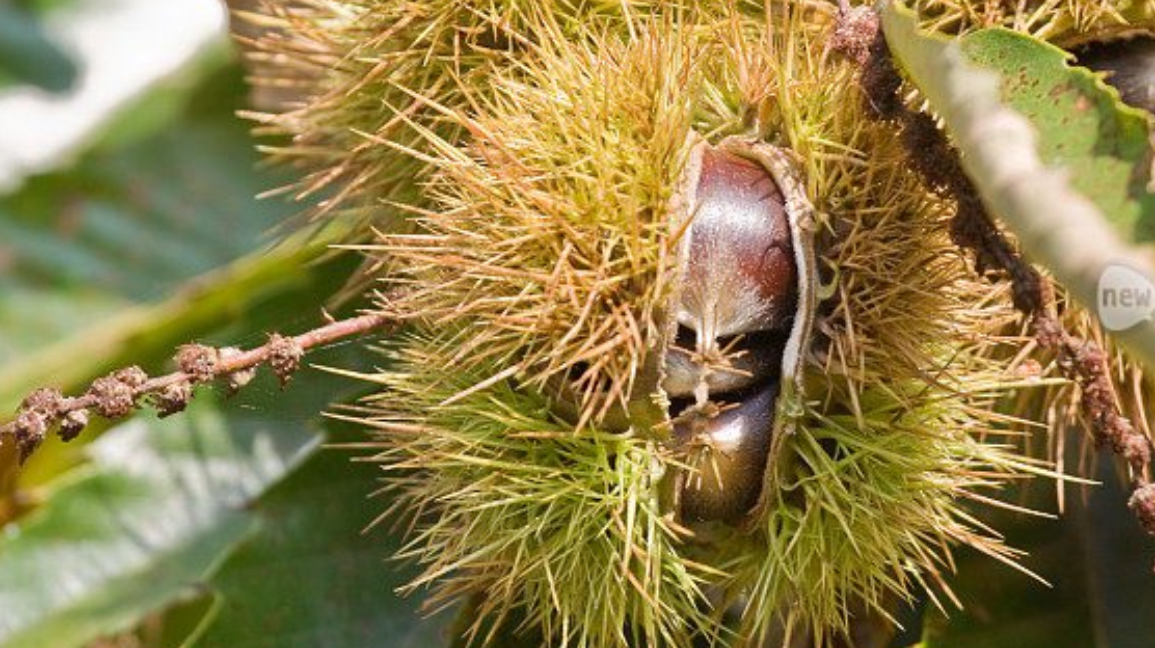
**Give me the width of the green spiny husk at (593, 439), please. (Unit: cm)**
Approximately 6.9 cm

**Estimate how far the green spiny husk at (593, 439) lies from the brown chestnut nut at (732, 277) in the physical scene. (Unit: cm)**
Approximately 2.3 cm

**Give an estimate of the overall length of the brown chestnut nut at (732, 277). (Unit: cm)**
Approximately 2.6 cm

